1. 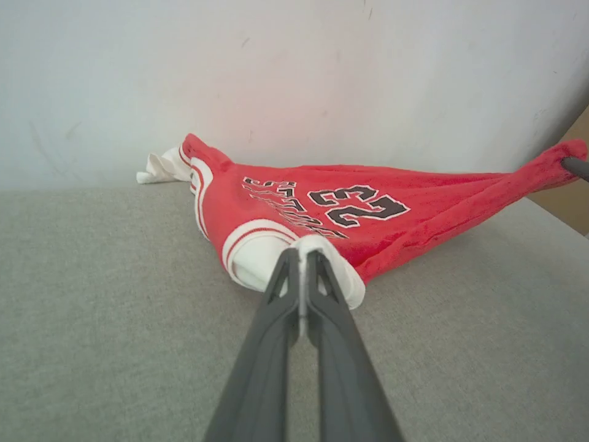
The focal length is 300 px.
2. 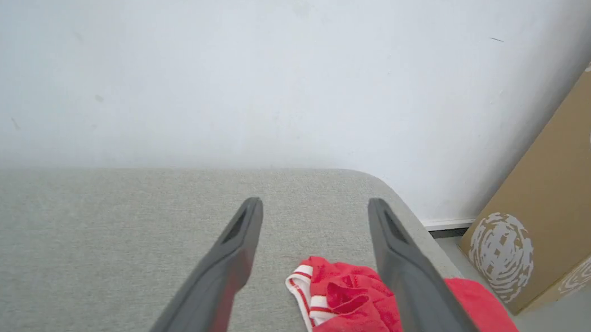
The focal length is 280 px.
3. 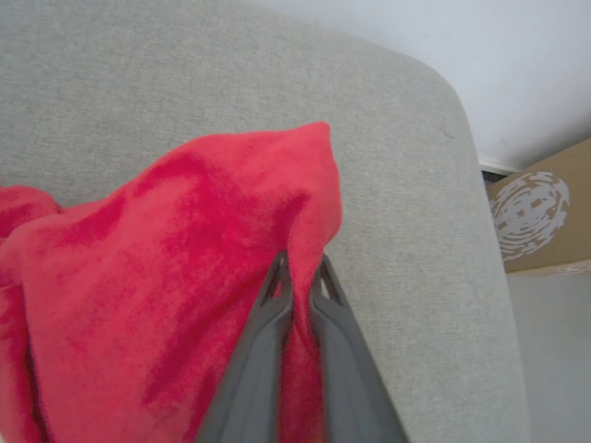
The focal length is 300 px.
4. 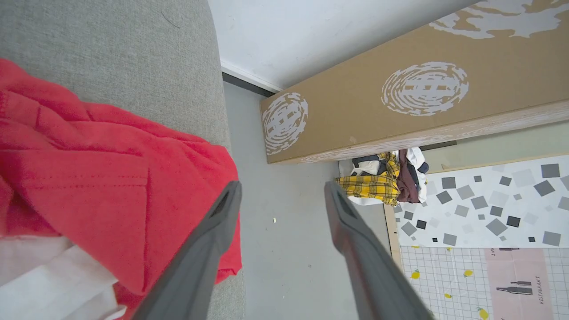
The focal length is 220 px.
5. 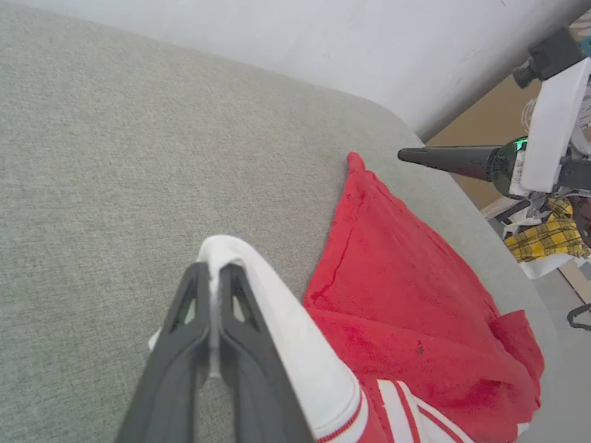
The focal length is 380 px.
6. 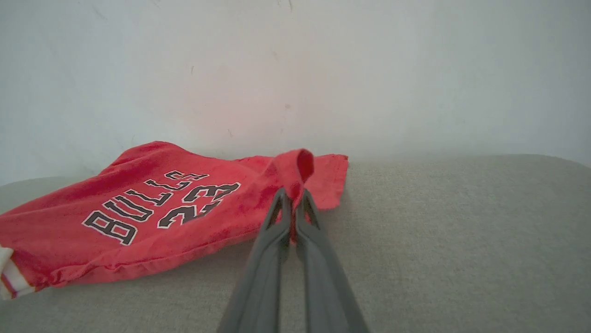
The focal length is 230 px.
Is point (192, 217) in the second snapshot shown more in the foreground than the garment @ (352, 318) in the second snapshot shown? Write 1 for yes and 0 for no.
0
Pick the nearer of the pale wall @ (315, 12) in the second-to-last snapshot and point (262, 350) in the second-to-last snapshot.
Point (262, 350) in the second-to-last snapshot is nearer the lens.
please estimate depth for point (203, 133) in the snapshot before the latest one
That's 28.6 centimeters.
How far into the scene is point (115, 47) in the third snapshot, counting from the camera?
Close to 21.6 centimeters.
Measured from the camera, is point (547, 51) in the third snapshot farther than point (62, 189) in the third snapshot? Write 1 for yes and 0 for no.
1
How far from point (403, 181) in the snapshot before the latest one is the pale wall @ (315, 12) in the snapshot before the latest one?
Approximately 34.2 centimeters.
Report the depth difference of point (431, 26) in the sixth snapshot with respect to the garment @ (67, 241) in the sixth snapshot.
9.5 centimeters, approximately.
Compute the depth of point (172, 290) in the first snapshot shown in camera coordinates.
I'd estimate 21.3 centimeters.
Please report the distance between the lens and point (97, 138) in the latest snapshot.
Depth: 49.3 centimeters.
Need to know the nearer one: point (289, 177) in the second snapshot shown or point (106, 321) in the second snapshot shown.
Point (106, 321) in the second snapshot shown sits closer.
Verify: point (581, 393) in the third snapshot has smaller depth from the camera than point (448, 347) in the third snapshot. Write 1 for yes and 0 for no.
0
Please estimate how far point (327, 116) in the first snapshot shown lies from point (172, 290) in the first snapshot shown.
My estimate is 39.9 centimeters.
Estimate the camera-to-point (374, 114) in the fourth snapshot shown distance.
About 58.0 centimeters.
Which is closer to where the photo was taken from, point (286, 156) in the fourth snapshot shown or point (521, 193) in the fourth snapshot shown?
It's point (286, 156) in the fourth snapshot shown.
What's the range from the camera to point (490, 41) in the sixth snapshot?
Roughly 32.3 centimeters from the viewpoint.
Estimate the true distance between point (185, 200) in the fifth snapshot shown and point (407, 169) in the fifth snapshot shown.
Roughly 35.1 centimeters.
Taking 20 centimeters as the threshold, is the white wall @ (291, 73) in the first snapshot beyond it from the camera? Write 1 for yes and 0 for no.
1
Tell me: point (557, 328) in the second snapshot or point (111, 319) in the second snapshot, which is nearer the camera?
Pretty sure it's point (111, 319) in the second snapshot.
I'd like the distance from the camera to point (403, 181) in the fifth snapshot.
47.5 centimeters, roughly.
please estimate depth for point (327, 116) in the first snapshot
Close to 51.1 centimeters.
